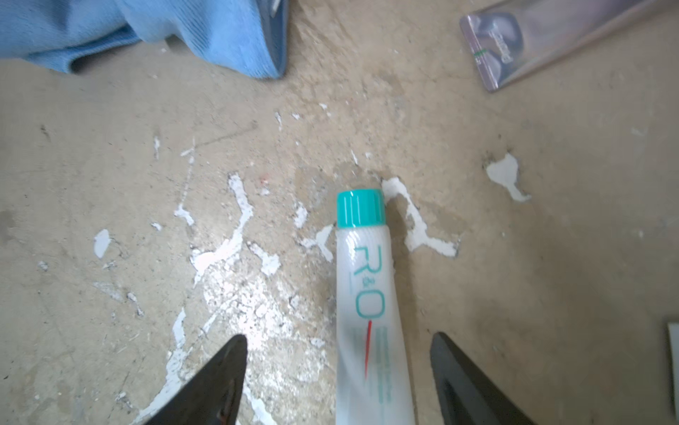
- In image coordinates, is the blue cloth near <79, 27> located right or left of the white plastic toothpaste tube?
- left
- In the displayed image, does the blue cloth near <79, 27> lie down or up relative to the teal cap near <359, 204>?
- up
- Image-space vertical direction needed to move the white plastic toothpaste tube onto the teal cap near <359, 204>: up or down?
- up
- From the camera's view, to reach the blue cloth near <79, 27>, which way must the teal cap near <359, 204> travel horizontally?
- left
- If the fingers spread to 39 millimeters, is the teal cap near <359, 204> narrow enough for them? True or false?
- true
